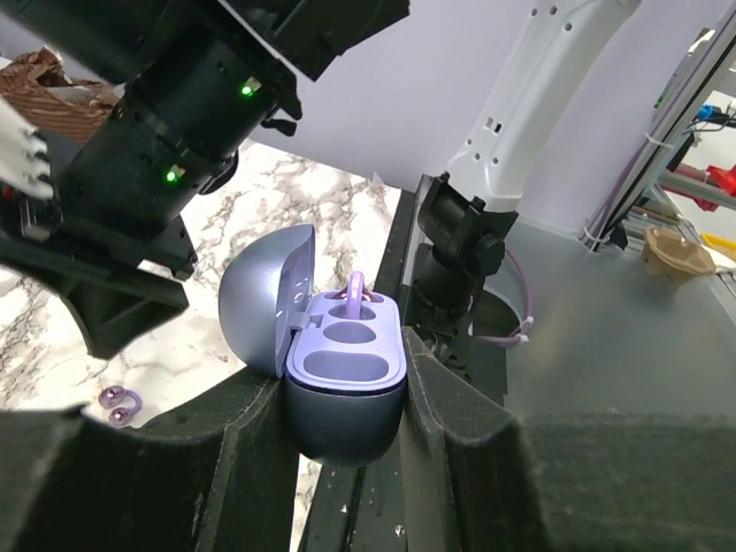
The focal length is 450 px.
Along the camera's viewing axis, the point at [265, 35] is 192 mm out.
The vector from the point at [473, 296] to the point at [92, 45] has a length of 415 mm.
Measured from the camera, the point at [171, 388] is 358 mm away.
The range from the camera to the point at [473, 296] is 506 mm.
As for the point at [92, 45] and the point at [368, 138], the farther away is the point at [368, 138].
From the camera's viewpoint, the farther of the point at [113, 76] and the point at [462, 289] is the point at [462, 289].
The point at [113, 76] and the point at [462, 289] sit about 371 mm from each other.
